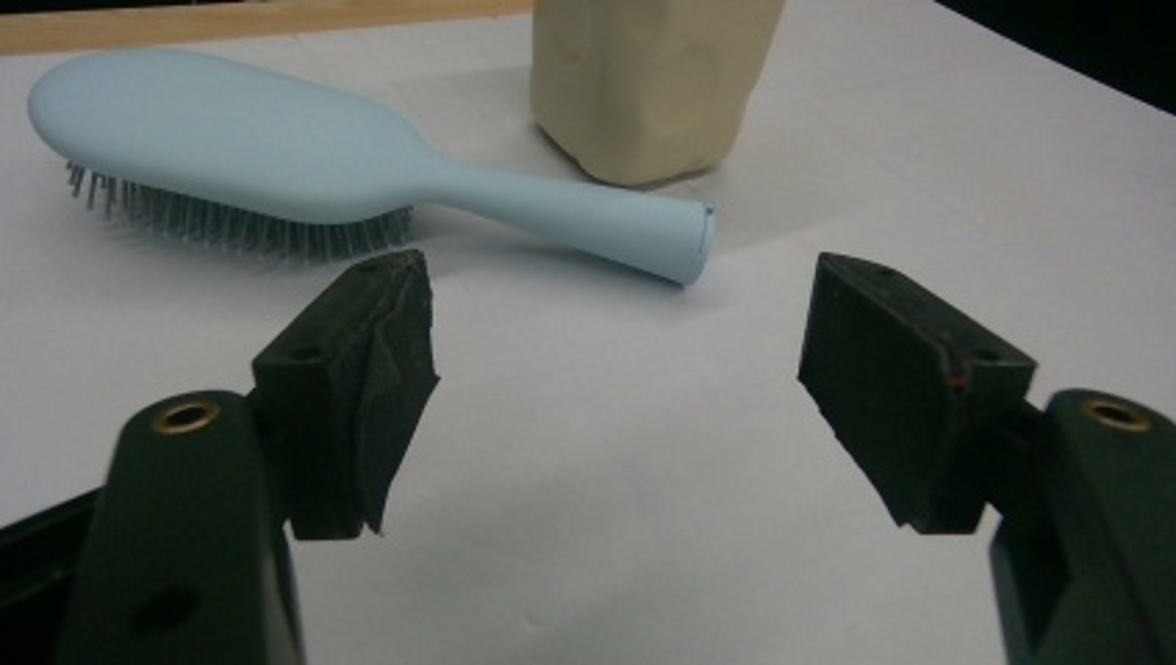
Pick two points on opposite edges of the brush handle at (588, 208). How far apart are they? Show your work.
Physical size ~ 9.5 cm
Opposite edges: (453, 163), (708, 248)
Apparent size = sqrt((708 - 453)**2 + (248 - 163)**2) = 269 px
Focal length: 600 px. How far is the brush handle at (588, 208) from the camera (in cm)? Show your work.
Distance from the camera = focal length * physical size / apparent size = 600 * 9.5 / 269 = 21.2 cm
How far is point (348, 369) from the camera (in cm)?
7.7
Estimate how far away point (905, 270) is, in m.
0.261
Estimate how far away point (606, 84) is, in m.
0.230
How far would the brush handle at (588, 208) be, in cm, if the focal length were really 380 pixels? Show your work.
Distance from the camera = focal length * physical size / apparent size = 380 * 9.5 / 269 = 13.4 cm
